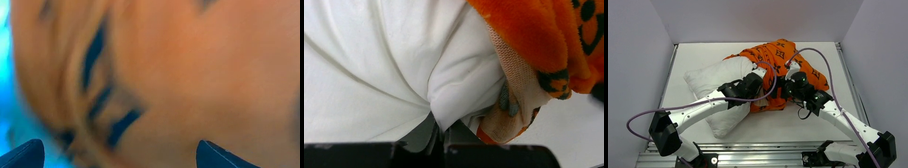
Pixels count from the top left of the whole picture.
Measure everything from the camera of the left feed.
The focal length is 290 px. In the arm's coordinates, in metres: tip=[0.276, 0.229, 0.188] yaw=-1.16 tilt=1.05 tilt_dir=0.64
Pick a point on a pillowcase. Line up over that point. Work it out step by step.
Pillowcase: at (194, 40)
Spot straight below the gripper: (125, 142)
Error right in the picture ≈ 0.043 m
Error up in the picture ≈ 0.046 m
Picture right, in the arm's axes = (cos(yaw), sin(yaw)) = (cos(-1.16), sin(-1.16)) = (0.399, -0.917)
Picture up, in the arm's axes = (-sin(yaw), cos(yaw)) = (0.917, 0.399)
Move = error right × picture right + error up × picture up = 0.043 × (0.399, -0.917) + 0.046 × (0.917, 0.399) = (0.059, -0.021) m
New position = tip + move = (0.276, 0.229) + (0.059, -0.021) = (0.335, 0.208) m
Length of the move = √(0.059² + (-0.021)²) = 0.063 m
Lined up already (within 0.02 m)? 0.063 ≥ 0.02, so no
